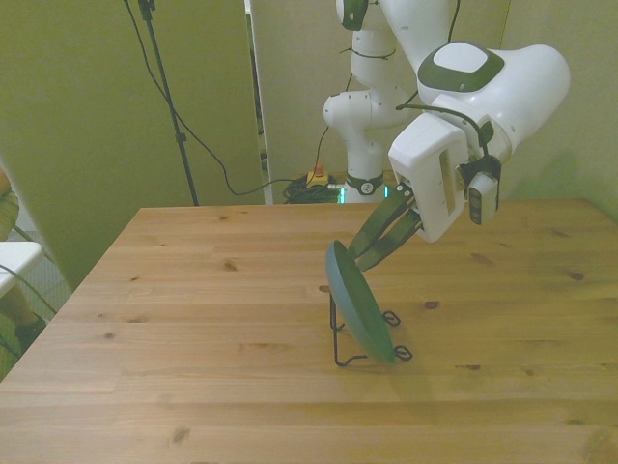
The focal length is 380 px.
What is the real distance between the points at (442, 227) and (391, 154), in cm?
17.2
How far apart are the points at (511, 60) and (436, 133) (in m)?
0.176
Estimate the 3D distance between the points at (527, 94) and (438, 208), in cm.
16.0
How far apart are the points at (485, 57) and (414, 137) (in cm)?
16.9
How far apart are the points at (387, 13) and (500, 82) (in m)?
0.292
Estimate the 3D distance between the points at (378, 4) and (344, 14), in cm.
7.3
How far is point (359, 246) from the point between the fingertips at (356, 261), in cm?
2.7
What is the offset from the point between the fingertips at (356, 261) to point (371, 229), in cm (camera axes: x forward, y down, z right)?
-2.0, -3.9, 1.5
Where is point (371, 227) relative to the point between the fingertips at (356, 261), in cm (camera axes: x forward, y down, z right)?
-1.9, -4.1, 1.5
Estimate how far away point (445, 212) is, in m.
0.492
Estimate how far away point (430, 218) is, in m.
0.474
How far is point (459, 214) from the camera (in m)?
0.522
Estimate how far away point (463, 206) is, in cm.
51.5
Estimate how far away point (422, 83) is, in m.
0.497
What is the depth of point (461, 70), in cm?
45.9
